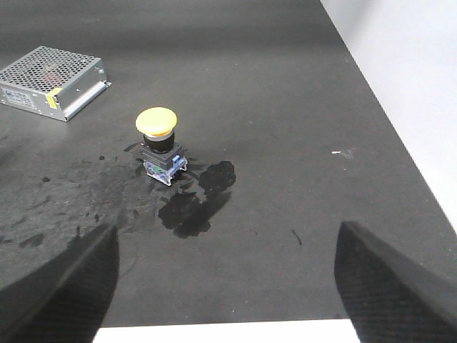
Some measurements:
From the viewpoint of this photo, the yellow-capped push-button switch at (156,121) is 342 millimeters away.
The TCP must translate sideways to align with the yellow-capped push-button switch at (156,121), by 68 millimeters to the left.
